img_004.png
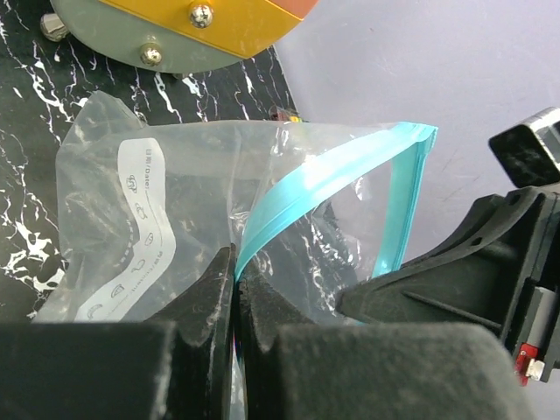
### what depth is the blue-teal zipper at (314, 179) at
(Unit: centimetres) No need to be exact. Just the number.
12

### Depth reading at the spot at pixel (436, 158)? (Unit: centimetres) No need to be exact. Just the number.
63

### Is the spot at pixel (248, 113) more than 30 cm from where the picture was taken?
Yes.

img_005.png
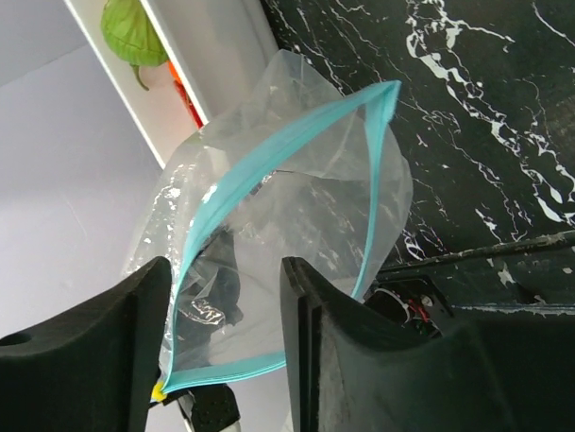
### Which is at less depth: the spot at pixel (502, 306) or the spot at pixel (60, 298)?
spot at pixel (502, 306)

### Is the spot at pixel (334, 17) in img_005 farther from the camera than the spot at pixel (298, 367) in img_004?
Yes.

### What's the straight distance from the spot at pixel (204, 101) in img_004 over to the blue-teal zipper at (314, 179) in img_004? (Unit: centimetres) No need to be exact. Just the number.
42

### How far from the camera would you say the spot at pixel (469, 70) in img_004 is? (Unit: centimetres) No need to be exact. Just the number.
57

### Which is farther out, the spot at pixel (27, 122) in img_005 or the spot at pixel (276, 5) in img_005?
spot at pixel (27, 122) in img_005

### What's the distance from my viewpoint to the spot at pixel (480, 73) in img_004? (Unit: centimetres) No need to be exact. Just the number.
57

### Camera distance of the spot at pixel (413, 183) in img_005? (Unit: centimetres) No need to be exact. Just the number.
48

